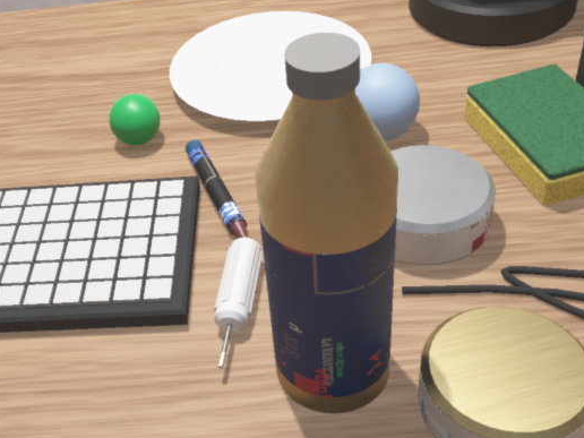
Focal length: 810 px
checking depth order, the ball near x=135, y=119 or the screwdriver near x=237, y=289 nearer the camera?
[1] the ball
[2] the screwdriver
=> 2
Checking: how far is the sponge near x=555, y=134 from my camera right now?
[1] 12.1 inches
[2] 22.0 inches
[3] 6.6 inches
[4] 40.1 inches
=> 2
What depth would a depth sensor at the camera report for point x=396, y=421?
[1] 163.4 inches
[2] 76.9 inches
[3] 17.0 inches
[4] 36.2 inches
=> 3
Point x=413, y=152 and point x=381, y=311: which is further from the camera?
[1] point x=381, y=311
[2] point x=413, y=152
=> 2
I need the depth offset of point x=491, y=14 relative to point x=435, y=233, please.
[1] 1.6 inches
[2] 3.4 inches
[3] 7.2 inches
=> 3
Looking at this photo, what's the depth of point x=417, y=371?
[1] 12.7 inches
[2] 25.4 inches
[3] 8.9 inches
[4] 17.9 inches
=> 4
